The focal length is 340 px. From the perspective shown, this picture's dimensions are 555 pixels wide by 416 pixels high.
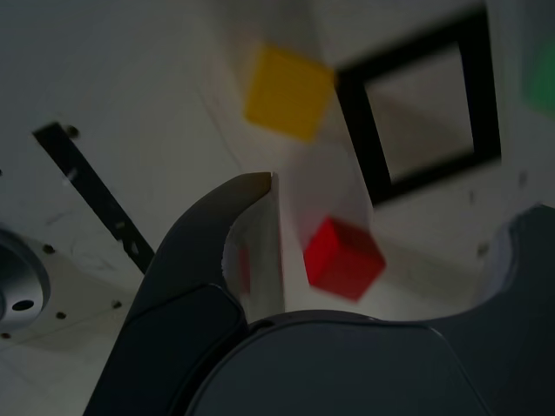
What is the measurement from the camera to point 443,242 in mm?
277

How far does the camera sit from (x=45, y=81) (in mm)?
205

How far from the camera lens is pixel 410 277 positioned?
292 mm

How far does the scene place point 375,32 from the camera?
0.664ft

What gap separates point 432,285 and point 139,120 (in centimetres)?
27.0

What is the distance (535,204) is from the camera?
0.866 feet

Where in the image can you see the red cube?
(344,259)

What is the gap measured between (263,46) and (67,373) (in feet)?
1.14

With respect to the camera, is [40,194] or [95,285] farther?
[95,285]

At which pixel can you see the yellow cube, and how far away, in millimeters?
[288, 91], 177 millimeters

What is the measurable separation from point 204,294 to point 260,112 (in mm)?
130

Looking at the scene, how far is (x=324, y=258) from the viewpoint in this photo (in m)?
0.25

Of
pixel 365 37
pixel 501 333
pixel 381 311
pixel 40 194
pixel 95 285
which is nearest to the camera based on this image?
pixel 501 333

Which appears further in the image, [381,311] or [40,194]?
[381,311]

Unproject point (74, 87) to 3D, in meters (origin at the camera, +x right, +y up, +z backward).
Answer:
(-0.125, 0.075, -0.208)

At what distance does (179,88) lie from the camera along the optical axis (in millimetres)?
211

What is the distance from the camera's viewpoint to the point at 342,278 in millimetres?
250

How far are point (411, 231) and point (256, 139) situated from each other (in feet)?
0.47

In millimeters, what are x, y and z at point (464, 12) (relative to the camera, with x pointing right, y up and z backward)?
(111, 116, -200)
